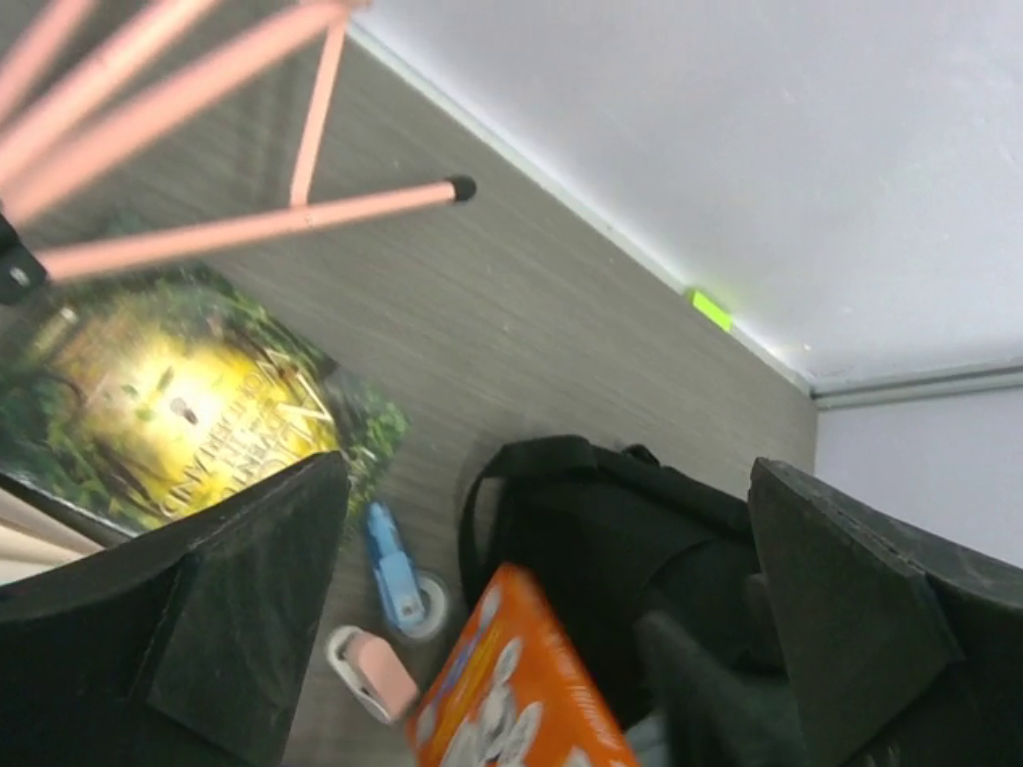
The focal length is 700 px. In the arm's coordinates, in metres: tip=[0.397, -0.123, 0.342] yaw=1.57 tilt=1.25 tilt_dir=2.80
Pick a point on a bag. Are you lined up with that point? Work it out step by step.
Bag: pixel (631, 540)
Going straight down, the gripper lands at: (117, 523)
Gap right in the image ≈ 0.242 m
Gap up in the image ≈ -0.006 m
Image right, in the arm's axes = (cos(yaw), sin(yaw)) = (cos(1.57), sin(1.57)) = (0.001, 1.000)
Image up, in the arm's axes = (-sin(yaw), cos(yaw)) = (-1.000, 0.001)
Move = gap right * image right + gap up * image up = 0.242 * (0.001, 1.000) + (-0.006) * (-1.000, 0.001) = (0.006, 0.242) m
New position = tip + move = (0.397, -0.123) + (0.006, 0.242) = (0.403, 0.119) m
Length of the move = sqrt(0.006^2 + 0.242^2) = 0.242 m
Lined up (within 0.02 m)? 0.242 >= 0.02, so no
